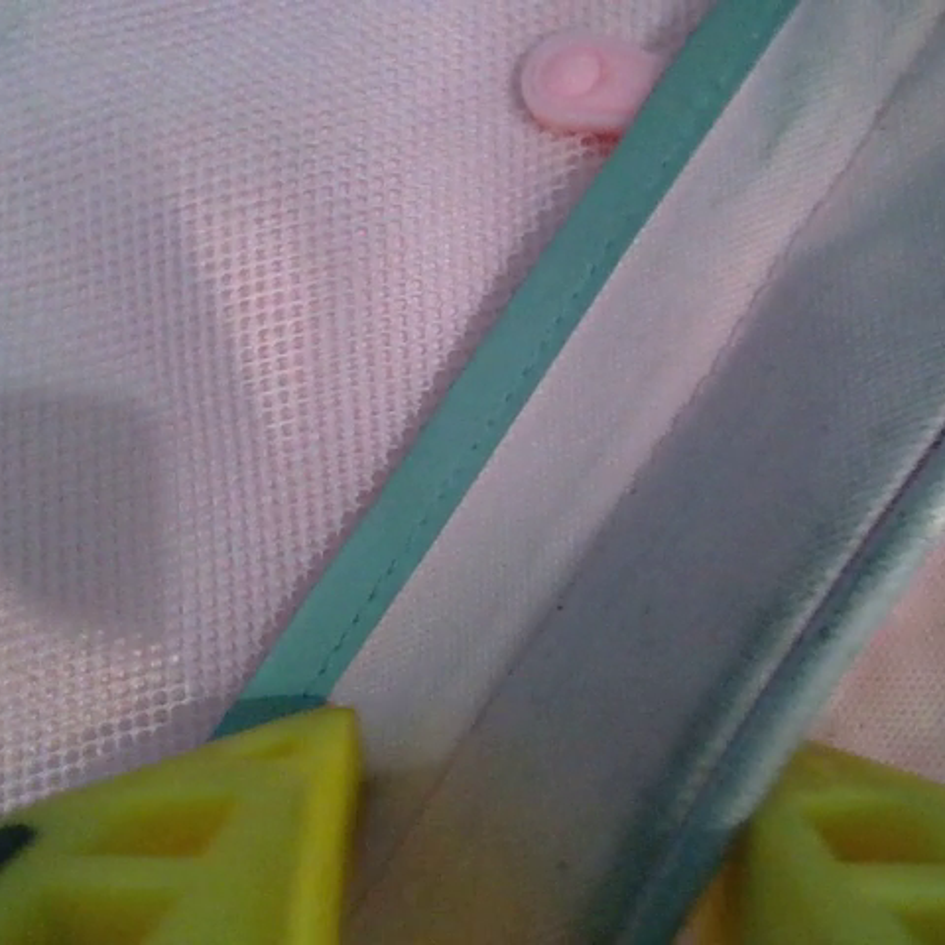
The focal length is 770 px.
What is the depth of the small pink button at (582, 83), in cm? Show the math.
Physical size ≈ 1.6 cm
Opposite edges: (524, 58), (638, 107)
Size in pixels = √((638 - 524)² + (107 - 58)²) = 124 px
Depth = focal length · physical size / size in pixels = 770 · 1.6 / 124 = 9.9 cm
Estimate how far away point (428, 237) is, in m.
0.099
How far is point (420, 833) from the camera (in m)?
0.086
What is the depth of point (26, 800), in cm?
8.6
